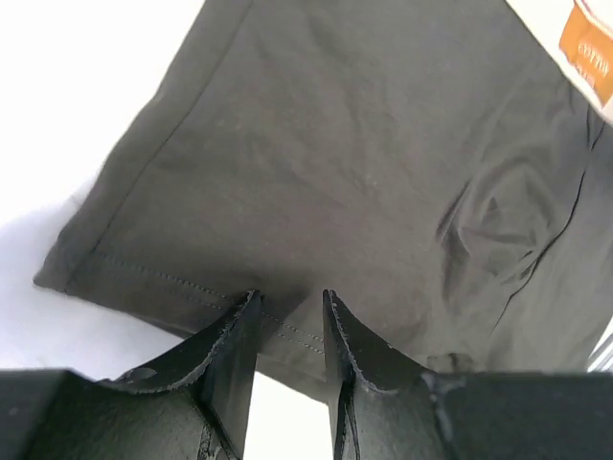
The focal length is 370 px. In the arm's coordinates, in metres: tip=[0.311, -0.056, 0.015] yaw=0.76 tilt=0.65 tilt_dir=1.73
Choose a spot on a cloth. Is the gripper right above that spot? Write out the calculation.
Cloth: pixel (390, 153)
Spot straight below the gripper: (286, 287)
Offset right in the picture ≈ 0.049 m
Offset up in the picture ≈ 0.053 m
Picture right, in the arm's axes = (cos(yaw), sin(yaw)) = (cos(0.76), sin(0.76)) = (0.725, 0.689)
Picture up, in the arm's axes = (-sin(yaw), cos(yaw)) = (-0.689, 0.725)
Move = offset right × picture right + offset up × picture up = 0.049 × (0.725, 0.689) + 0.053 × (-0.689, 0.725) = (-0.001, 0.072) m
Target = tip + move = (0.311, -0.056) + (-0.001, 0.072) = (0.310, 0.016) m
Distance to move = √((-0.001)² + 0.072²) = 0.072 m
Lined up (within 0.02 m)? 0.072 ≥ 0.02, so no
